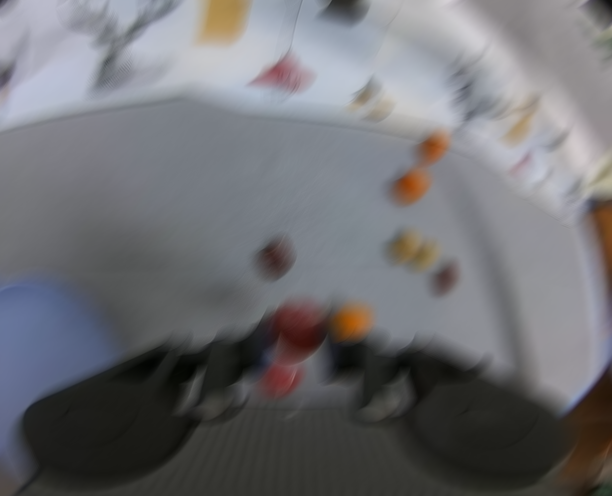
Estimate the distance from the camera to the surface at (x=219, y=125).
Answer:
Its depth is about 29.3 centimeters.
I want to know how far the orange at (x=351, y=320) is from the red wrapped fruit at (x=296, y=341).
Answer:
Looks like 12.3 centimeters.
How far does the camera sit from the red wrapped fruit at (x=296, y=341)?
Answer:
About 12.9 centimeters.
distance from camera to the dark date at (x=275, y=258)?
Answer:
Depth: 25.5 centimeters.
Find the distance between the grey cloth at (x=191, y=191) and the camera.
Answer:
Looks like 26.3 centimeters.
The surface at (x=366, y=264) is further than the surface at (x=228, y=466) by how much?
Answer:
25.6 centimeters.
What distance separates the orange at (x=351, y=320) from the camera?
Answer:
Roughly 24.1 centimeters from the viewpoint.
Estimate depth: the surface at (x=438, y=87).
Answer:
The surface at (x=438, y=87) sits about 39.5 centimeters away.
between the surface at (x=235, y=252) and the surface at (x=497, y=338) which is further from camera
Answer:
Looks like the surface at (x=497, y=338).
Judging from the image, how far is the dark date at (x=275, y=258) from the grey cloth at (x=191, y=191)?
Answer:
Around 10.8 centimeters.
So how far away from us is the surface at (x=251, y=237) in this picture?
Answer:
26.8 centimeters.
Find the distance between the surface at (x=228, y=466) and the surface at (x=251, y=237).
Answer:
It comes to 23.6 centimeters.
